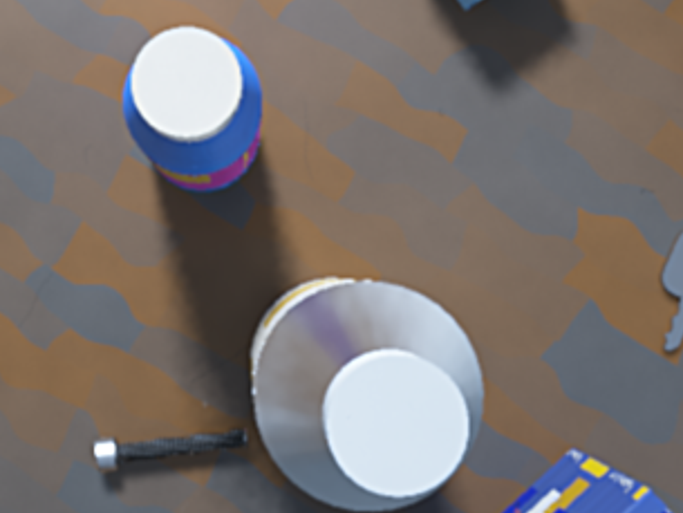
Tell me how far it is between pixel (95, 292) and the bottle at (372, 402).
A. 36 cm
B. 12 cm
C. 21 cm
C.
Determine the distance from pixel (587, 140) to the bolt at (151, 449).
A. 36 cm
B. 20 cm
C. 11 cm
B.
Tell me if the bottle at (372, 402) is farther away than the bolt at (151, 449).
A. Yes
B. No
B.
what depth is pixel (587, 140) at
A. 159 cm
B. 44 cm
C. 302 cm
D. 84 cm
B.
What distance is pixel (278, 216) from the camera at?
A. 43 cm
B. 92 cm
A.
